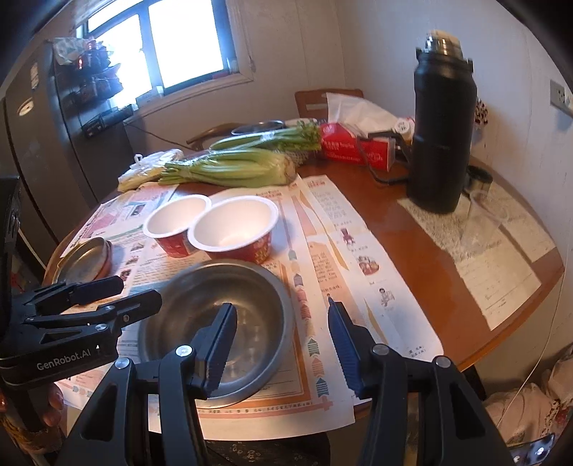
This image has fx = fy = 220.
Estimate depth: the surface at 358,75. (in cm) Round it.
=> 95 centimetres, roughly.
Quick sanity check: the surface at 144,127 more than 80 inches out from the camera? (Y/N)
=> N.
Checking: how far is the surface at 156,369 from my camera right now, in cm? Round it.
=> The camera is 7 centimetres from the surface at 156,369.
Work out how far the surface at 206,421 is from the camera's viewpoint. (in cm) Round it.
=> About 14 centimetres from the camera.
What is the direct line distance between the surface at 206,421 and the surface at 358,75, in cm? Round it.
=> Around 153 centimetres, point to point.
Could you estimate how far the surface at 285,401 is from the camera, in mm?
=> 150 millimetres.
